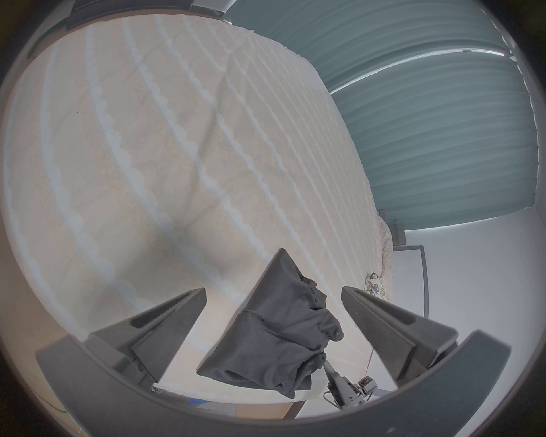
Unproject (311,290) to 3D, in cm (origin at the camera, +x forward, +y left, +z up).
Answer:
(28.0, -7.9, -14.6)

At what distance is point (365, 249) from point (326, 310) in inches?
21.65

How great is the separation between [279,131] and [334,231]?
32.0 cm

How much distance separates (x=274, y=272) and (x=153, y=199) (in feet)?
0.62

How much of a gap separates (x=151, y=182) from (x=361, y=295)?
0.21m

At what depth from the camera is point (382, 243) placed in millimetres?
1116

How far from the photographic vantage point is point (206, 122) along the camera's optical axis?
18.2 cm

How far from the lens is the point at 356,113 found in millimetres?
1061

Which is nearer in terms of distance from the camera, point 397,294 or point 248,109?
point 248,109

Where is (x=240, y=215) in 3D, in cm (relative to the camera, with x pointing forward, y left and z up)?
(20.9, 4.5, 0.4)

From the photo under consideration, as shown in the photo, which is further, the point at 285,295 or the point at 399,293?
the point at 399,293

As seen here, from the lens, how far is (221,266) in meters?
0.18

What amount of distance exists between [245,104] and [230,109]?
46 mm

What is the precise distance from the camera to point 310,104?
0.48 m

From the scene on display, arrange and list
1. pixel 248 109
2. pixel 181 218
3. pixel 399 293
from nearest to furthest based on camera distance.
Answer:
pixel 181 218
pixel 248 109
pixel 399 293

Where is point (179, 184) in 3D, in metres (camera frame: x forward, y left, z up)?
(0.152, 0.108, 0.039)

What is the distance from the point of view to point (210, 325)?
14.9 centimetres

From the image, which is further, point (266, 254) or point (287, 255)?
point (287, 255)

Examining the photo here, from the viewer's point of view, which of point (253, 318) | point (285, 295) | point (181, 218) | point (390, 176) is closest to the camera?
point (181, 218)

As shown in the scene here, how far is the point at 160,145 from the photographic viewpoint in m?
0.14

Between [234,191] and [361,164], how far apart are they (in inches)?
47.13

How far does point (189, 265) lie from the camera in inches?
5.87

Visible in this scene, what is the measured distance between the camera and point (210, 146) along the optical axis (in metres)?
0.18
